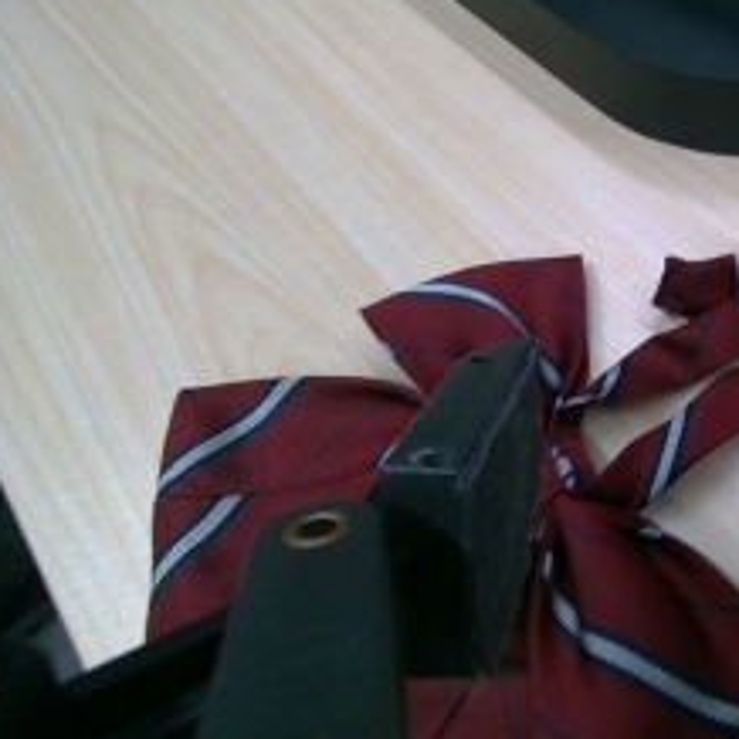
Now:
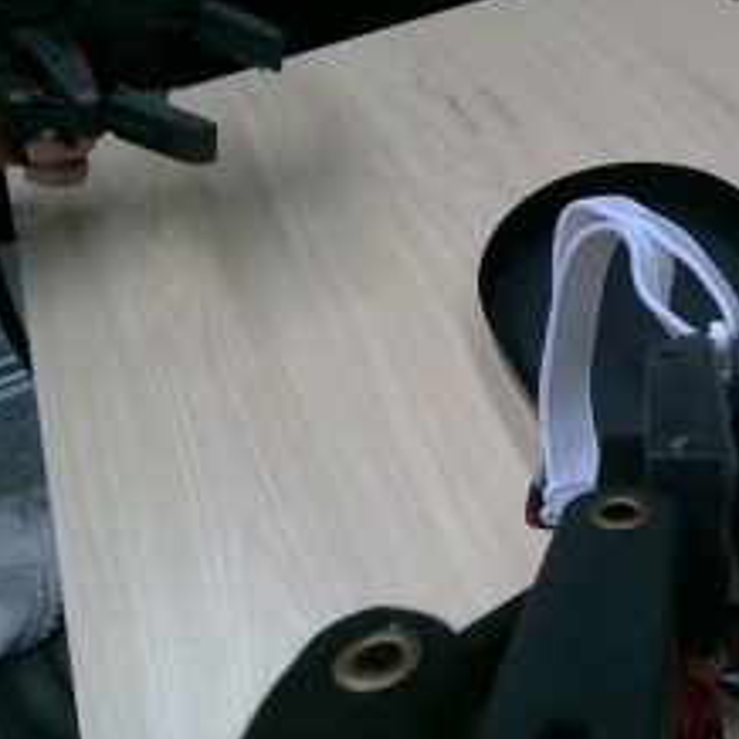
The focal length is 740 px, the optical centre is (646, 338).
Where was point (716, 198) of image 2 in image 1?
out of view
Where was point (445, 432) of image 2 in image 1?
[319, 4]
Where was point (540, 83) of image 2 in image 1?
out of view
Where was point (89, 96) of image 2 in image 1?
out of view
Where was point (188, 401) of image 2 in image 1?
[0, 32]
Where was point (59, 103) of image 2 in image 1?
out of view
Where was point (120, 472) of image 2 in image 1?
out of view
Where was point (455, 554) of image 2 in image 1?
[350, 97]
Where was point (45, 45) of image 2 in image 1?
out of view
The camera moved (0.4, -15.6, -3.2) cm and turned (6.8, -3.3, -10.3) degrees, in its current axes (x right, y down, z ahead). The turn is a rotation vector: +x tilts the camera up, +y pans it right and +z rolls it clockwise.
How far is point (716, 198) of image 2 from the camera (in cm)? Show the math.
Same point in image 1: out of view, so can't triangulate
Estimated depth ~ 40.0 cm
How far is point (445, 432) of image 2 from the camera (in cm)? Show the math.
Same point in image 1: (319, 4)
Lens distortion: small
Without the rotation = (319, 4) rotated by (-6.8, 3.3, 10.3) degrees = (435, 65)
Disparity in y = 65 - 432 = -367 px
Pixels from centre = 65 - 338 = -273 px
Depth = (focal length * move down - pixels from centre * move ahead) / disparity = (740 * (-15.6) - (-273) * (-3.2)) / (-367) = (-11544 - 873.6) / (-367) = -12417.6 / (-367) = 33.8 cm
